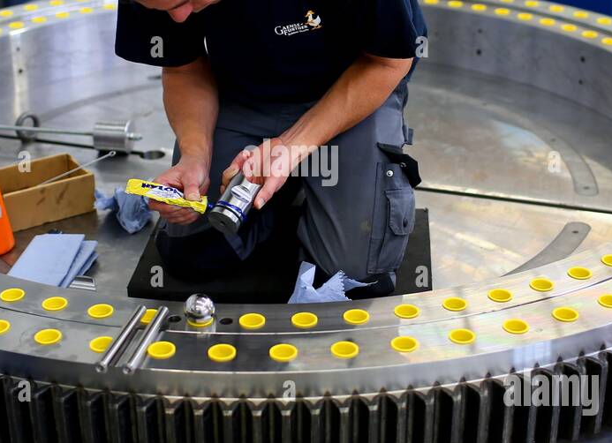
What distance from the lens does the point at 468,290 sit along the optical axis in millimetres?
1490

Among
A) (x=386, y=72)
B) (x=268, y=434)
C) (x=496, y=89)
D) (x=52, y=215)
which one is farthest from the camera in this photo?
(x=496, y=89)

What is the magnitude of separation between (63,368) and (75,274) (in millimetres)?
652

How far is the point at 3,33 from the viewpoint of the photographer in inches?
104

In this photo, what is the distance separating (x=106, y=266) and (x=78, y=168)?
0.33 meters

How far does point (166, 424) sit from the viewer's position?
4.24ft

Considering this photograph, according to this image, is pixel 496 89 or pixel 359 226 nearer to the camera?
pixel 359 226

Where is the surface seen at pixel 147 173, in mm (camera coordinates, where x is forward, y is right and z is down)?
(2413, -382, -116)

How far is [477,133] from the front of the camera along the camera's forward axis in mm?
2595

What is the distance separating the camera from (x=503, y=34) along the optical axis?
2744 mm

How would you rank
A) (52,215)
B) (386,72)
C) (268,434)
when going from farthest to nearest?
1. (52,215)
2. (386,72)
3. (268,434)

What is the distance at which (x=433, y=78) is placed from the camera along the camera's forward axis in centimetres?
288

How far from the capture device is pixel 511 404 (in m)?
1.34

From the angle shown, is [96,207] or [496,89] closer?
[96,207]

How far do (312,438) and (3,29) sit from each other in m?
1.78

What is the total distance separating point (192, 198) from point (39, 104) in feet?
3.88

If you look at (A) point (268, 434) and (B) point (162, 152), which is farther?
(B) point (162, 152)

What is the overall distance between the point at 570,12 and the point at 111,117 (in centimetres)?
127

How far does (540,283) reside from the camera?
1502 millimetres

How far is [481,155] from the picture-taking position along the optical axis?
8.17 feet

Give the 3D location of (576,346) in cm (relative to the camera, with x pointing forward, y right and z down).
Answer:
(137, 37, 17)

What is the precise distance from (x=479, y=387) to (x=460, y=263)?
0.72m

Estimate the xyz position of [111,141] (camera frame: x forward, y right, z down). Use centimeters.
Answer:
(247, -48, -20)
